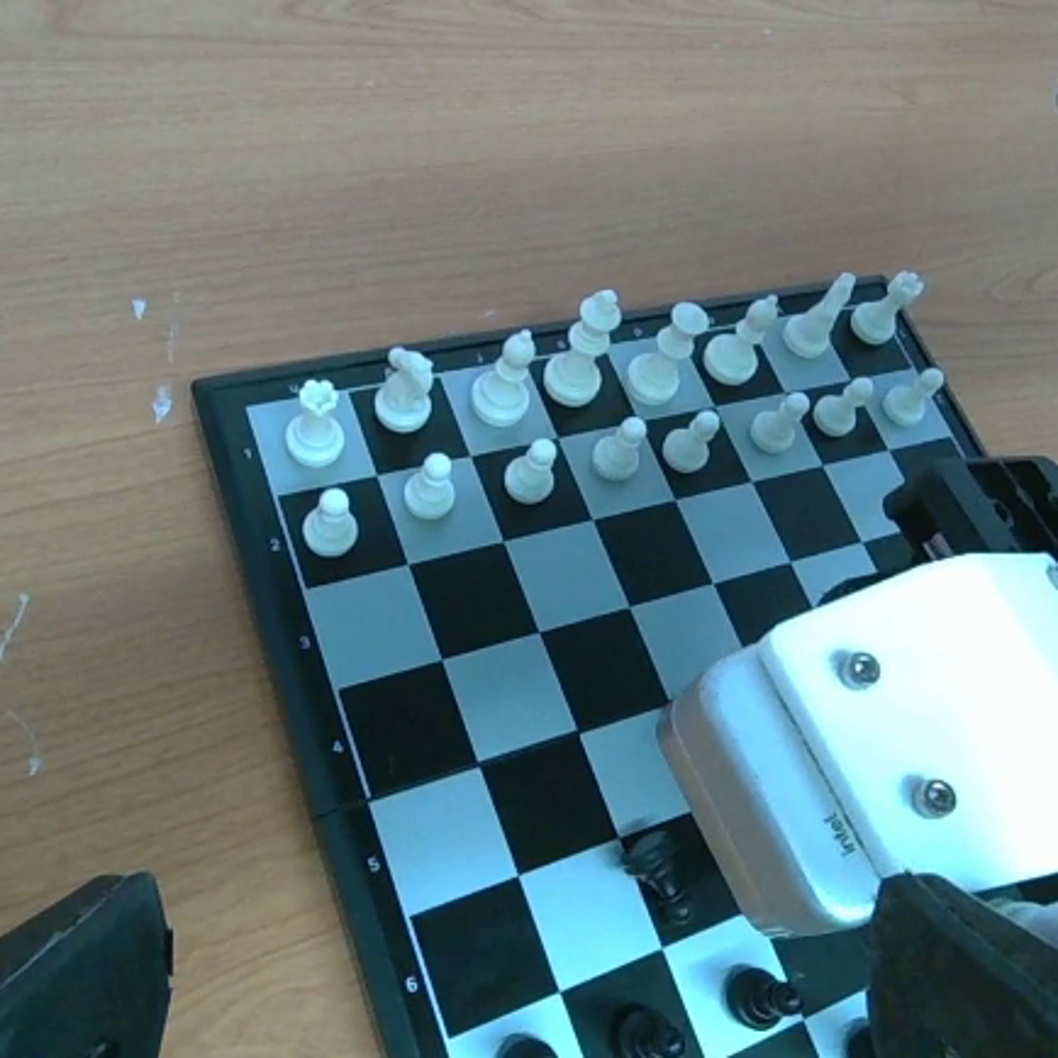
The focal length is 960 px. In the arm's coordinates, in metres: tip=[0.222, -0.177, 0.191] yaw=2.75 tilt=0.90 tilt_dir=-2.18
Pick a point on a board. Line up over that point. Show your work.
Board: pixel (476, 669)
Spot straight below the gripper: (346, 994)
Offset right in the image ≈ 0.031 m
Offset up in the image ≈ 0.088 m
Image right, in the arm's axes = (cos(yaw), sin(yaw)) = (cos(2.75), sin(2.75)) = (-0.924, 0.382)
Image up, in the arm's axes = (-sin(yaw), cos(yaw)) = (-0.382, -0.924)
Move = offset right · image right + offset up · image up = 0.031 · (-0.924, 0.382) + 0.088 · (-0.382, -0.924) = (-0.062, -0.069) m
Target = tip + move = (0.222, -0.177) + (-0.062, -0.069) = (0.160, -0.246) m
Length of the move = √((-0.062)² + (-0.069)²) = 0.093 m
Lined up before the move (within 0.02 m)? 0.093 ≥ 0.02, so no
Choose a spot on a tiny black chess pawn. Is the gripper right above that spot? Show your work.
Tiny black chess pawn: pixel (649, 1042)
Spot straight below the gripper: (346, 994)
Offset right in the image ≈ 0.075 m
Offset up in the image ≈ -0.011 m
Image right, in the arm's axes = (cos(yaw), sin(yaw)) = (cos(2.75), sin(2.75)) = (-0.924, 0.382)
Image up, in the arm's axes = (-sin(yaw), cos(yaw)) = (-0.382, -0.924)
Move = offset right · image right + offset up · image up = 0.075 · (-0.924, 0.382) + (-0.011) · (-0.382, -0.924) = (-0.065, 0.039) m
Target = tip + move = (0.222, -0.177) + (-0.065, 0.039) = (0.157, -0.138) m
Length of the move = √((-0.065)² + 0.039²) = 0.076 m
Lined up (within 0.02 m)? 0.076 ≥ 0.02, so no
